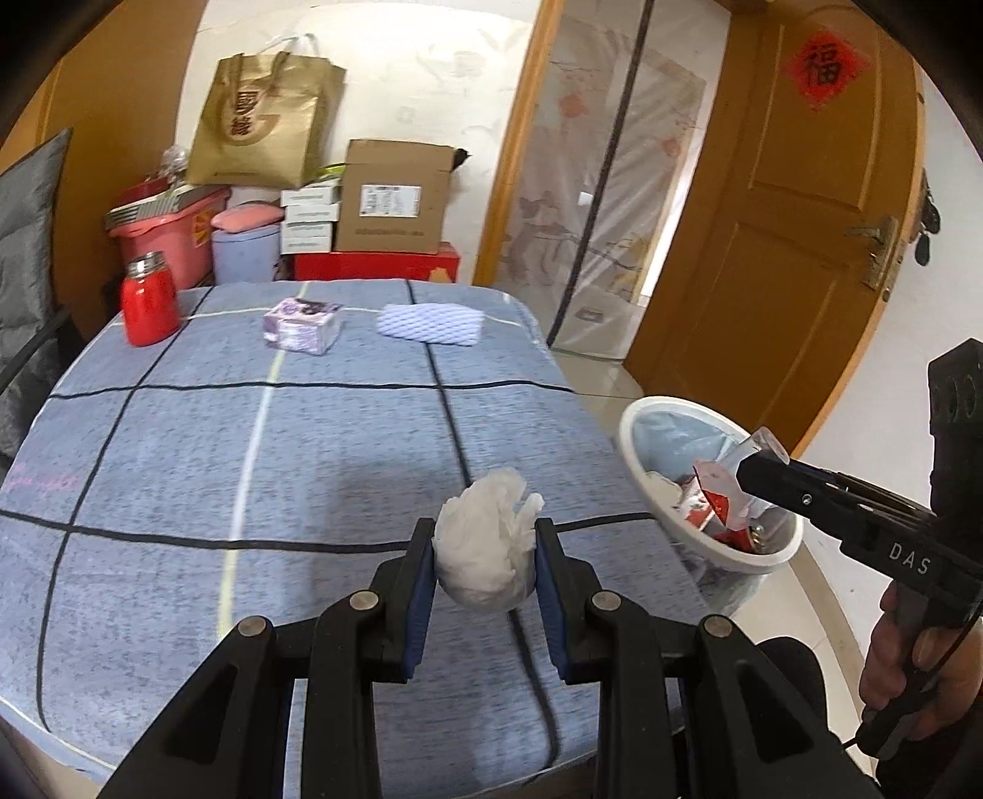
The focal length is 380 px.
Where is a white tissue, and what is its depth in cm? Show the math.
Position in the image: (483, 542)
Opposite edges: (435, 532), (534, 543)
Span in pixels = √((534 - 435)² + (543 - 532)²) = 100 px
Physical span ≈ 3.0 cm
Distance from the camera = focal length × physical span / span in pixels = 380 × 3.0 / 100 = 11.4 cm
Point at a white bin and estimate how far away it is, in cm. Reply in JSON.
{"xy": [663, 434], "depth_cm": 43.7}
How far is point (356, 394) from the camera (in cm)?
31.2
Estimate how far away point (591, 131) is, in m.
0.99
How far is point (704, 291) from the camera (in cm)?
110.9
